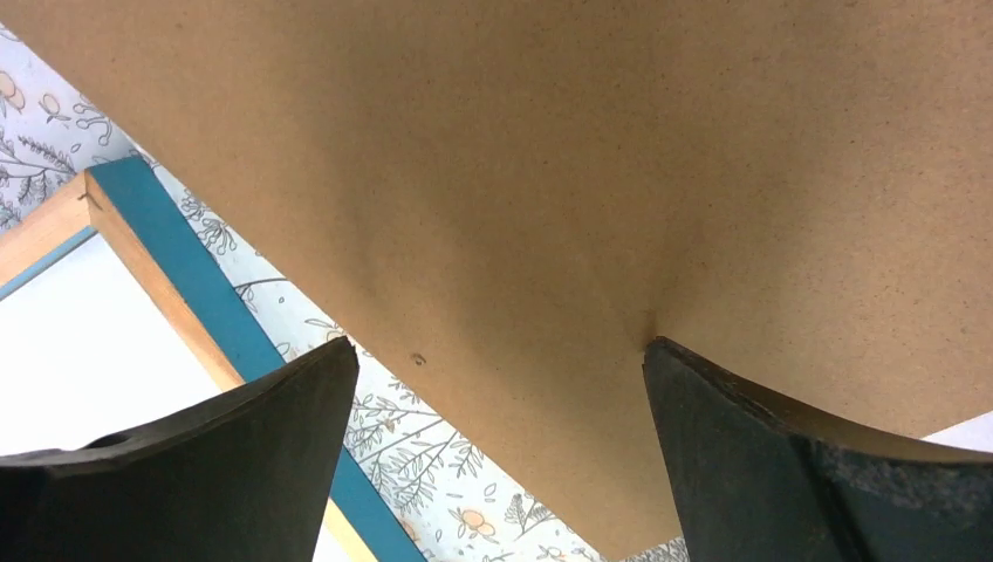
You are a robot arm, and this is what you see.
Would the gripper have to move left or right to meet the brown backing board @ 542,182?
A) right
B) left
A
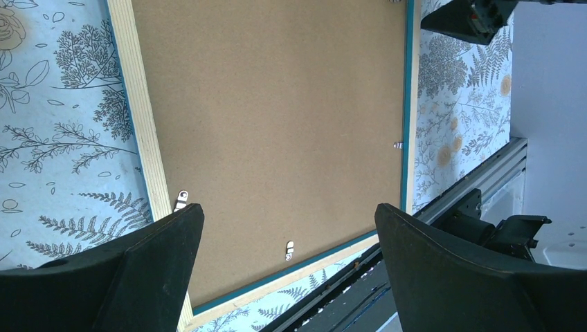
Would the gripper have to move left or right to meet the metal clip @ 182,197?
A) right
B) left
B
